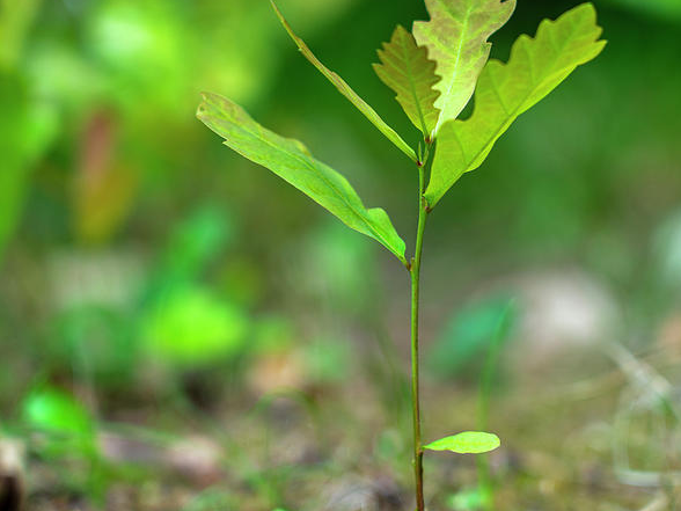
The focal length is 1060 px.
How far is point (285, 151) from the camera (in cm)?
26.3
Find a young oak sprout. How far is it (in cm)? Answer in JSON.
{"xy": [433, 112], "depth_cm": 26.5}
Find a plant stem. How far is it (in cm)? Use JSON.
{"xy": [416, 379], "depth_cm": 27.1}
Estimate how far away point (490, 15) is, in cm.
25.9
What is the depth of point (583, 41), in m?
0.251
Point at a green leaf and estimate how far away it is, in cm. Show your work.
Position in the image: (298, 169)
Opposite edges: (203, 100), (404, 246)
Span in the image = sqrt((404 - 203)^2 + (246 - 100)^2) = 248 px
True span ≈ 6.2 cm
Distance = focal length * true span / span in the image = 1060 * 6.2 / 248 = 26.5 cm
